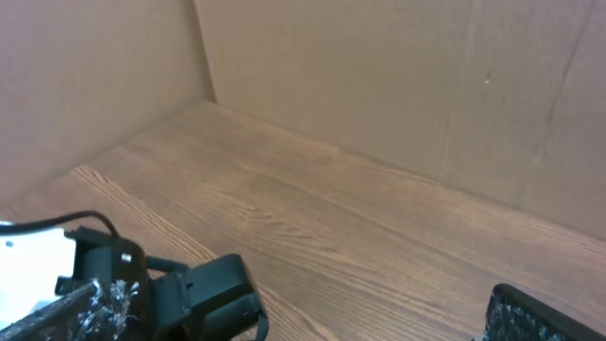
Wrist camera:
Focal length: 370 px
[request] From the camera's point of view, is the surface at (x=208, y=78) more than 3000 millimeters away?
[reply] Nope
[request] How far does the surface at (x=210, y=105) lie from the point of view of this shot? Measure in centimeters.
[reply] 109.3 centimeters
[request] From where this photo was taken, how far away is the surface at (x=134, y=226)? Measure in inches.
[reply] 28.1 inches
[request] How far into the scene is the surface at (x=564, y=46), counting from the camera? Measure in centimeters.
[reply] 48.3 centimeters
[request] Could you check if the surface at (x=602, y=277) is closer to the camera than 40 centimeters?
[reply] Nope
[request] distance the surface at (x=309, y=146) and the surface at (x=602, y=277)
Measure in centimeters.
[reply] 57.9 centimeters
